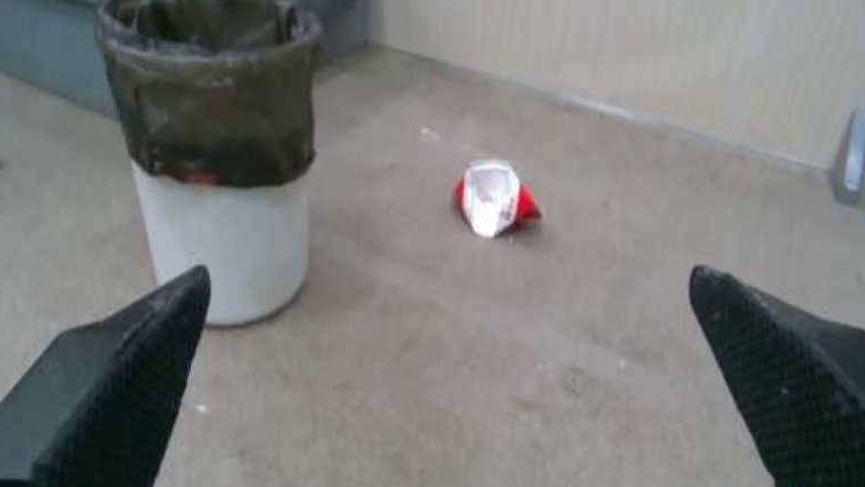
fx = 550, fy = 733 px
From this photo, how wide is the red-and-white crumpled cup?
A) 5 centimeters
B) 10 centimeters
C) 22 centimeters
B
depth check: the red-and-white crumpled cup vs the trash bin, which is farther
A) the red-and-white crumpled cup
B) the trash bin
A
